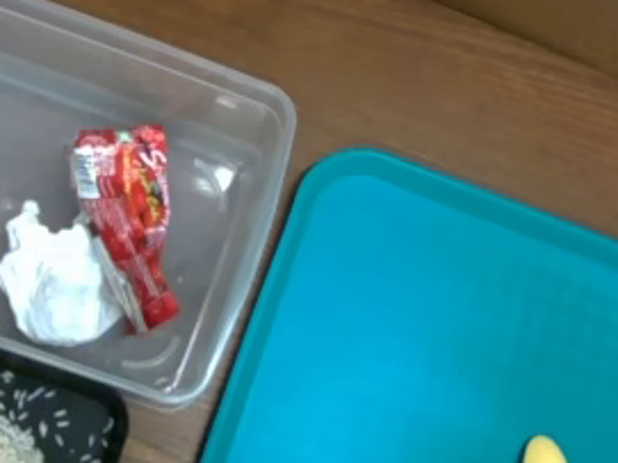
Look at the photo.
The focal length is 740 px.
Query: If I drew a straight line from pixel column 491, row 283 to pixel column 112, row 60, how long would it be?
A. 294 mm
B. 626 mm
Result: A
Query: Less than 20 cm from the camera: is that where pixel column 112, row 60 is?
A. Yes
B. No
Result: B
